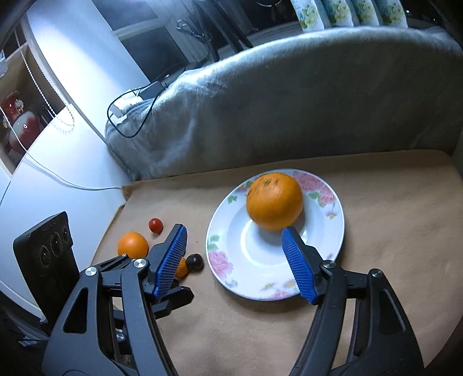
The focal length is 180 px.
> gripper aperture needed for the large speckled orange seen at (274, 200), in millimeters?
68 mm, roughly.
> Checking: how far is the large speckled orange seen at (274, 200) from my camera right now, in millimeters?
191 mm or so.
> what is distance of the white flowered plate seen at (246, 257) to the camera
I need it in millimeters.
Close to 216 mm.
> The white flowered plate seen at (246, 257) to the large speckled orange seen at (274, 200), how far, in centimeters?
~9 cm
